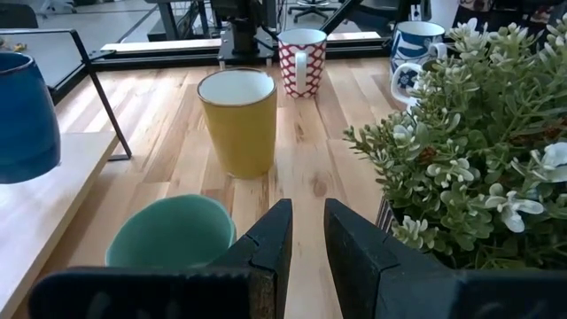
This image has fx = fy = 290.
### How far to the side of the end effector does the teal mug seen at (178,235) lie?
left: 0.102 metres

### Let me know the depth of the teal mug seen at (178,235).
0.244 metres

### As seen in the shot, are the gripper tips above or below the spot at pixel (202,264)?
above

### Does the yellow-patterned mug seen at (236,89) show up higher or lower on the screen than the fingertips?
higher

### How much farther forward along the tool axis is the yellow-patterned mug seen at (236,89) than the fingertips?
0.266 metres

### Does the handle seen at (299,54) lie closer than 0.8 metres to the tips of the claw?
yes

